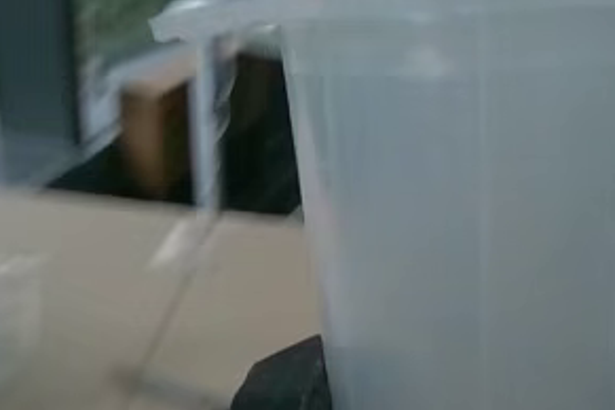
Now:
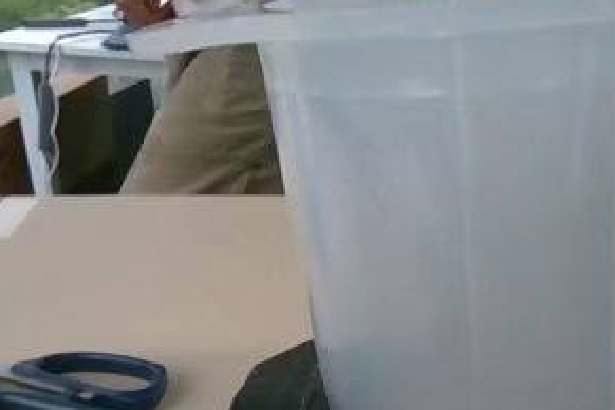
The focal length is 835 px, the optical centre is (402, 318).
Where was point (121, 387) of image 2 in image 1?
out of view
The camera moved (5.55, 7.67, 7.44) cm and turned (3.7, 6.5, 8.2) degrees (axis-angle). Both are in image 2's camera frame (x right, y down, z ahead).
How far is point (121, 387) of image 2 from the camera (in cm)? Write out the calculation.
In image 1: out of view, so can't triangulate
Estimated depth: about 39.8 cm
